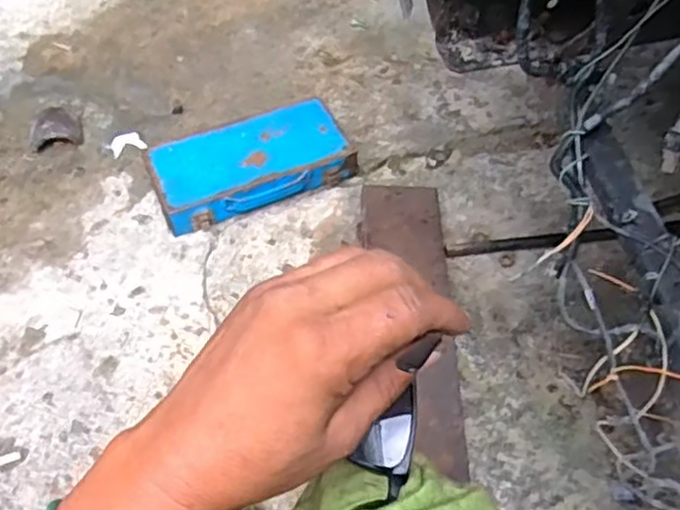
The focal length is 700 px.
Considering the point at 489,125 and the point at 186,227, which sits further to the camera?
the point at 489,125

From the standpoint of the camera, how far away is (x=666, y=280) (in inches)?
24.39

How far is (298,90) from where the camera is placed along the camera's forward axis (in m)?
1.317

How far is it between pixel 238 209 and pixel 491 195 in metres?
0.397

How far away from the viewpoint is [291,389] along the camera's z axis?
0.265m

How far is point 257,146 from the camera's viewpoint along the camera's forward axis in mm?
1137

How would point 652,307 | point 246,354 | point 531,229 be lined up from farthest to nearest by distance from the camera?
point 531,229 → point 652,307 → point 246,354

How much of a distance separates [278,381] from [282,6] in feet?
4.423

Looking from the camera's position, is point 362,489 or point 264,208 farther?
point 264,208

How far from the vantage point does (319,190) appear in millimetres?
1117

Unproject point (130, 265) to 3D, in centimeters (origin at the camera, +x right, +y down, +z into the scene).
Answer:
(-31.1, 1.5, 105.0)

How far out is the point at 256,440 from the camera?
0.270 metres

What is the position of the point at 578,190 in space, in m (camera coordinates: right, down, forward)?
(0.230, -0.062, 0.676)

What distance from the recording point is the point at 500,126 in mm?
1273

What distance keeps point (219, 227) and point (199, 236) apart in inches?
1.35

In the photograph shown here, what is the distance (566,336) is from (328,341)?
769 millimetres

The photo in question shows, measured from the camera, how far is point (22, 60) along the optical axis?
53.54 inches

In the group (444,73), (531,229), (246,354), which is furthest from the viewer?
(444,73)

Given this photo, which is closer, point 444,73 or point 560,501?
point 560,501

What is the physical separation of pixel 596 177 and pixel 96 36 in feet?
3.608

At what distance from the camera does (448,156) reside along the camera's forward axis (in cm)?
122.3

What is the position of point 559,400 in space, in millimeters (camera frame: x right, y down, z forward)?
(284, 188, 907)

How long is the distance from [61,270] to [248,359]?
2.826 feet
